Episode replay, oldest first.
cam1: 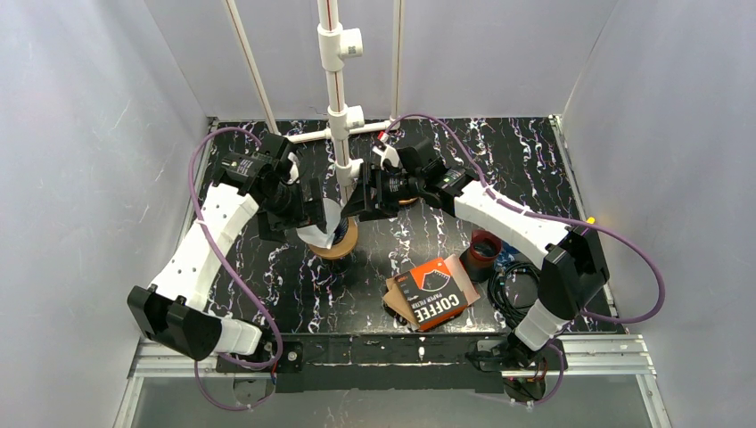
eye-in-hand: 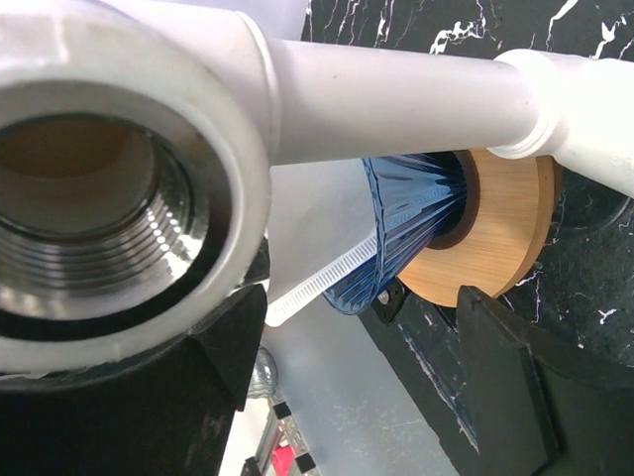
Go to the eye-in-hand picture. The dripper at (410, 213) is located 1.6 inches from the end effector's fingertips.
